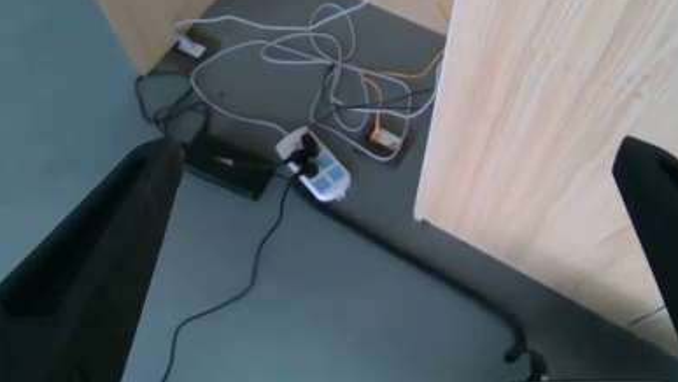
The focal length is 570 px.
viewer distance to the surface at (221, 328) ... 1.029 meters
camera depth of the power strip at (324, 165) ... 1.121 meters
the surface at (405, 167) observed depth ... 1.147 meters
